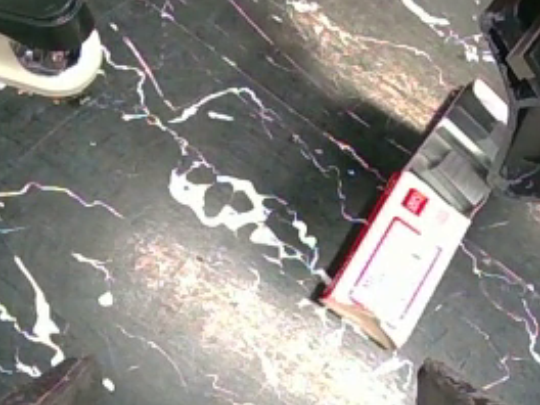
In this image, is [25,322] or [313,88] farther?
[313,88]

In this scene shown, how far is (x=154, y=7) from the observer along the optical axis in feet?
1.133

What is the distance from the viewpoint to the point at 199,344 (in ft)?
1.072

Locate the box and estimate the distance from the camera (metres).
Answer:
(408, 236), 0.346 metres

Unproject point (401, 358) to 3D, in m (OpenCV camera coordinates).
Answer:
(0.058, 0.070, 0.349)

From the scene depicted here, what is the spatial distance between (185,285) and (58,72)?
0.099 m

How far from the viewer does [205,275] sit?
33.2 centimetres

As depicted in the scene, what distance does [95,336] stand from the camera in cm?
31.6

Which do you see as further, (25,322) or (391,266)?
(391,266)

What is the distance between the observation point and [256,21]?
35.6 centimetres

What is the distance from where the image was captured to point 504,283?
0.368 meters

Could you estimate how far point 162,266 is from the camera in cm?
32.8

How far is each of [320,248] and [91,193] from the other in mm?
100

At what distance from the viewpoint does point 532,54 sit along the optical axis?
9.46 inches

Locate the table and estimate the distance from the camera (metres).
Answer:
(252, 383), 0.330 metres

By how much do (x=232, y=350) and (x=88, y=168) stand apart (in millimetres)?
95

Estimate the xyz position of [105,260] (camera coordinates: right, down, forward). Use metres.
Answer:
(-0.067, 0.024, 0.322)

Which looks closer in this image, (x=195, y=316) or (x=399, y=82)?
(x=195, y=316)

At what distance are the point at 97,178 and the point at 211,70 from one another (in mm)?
68
